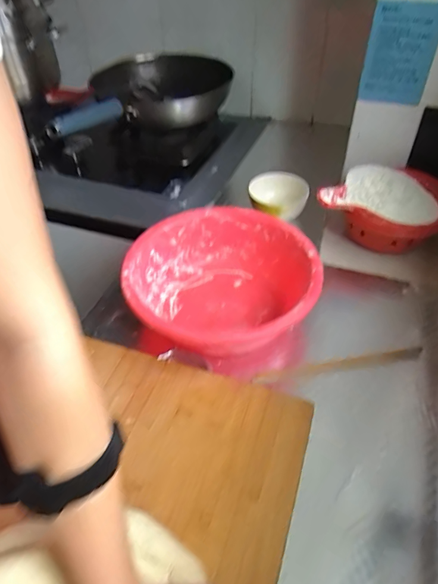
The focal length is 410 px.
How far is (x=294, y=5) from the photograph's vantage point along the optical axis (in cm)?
85.6

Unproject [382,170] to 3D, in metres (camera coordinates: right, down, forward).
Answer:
(0.309, -0.229, 0.786)

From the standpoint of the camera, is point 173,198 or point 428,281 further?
point 173,198

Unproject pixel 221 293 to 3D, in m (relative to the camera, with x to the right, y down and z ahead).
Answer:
(0.004, 0.002, 0.658)

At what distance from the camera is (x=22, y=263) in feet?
0.694

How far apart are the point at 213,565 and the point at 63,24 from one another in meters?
1.382

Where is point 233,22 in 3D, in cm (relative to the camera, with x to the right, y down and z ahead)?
(3.7, -67.7, 104.1)

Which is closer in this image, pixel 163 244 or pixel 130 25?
pixel 163 244

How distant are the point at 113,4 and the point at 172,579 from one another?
4.387 ft

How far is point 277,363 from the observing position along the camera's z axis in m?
0.584

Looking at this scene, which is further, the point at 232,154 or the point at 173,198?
the point at 232,154

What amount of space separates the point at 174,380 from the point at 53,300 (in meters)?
0.314

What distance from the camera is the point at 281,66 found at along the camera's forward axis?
1.016 metres

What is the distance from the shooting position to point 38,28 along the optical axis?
122.1cm

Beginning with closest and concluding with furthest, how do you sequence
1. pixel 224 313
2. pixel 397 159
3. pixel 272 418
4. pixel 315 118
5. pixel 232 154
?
pixel 272 418, pixel 224 313, pixel 397 159, pixel 315 118, pixel 232 154

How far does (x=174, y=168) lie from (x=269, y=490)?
759 millimetres

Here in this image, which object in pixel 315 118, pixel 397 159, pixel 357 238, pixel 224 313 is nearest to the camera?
pixel 224 313

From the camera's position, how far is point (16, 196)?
0.677 ft

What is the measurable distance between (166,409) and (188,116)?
0.704m

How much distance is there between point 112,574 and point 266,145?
1109 mm

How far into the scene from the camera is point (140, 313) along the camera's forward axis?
1.673 feet

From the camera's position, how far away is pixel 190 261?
68.9cm

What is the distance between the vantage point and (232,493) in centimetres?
42.6
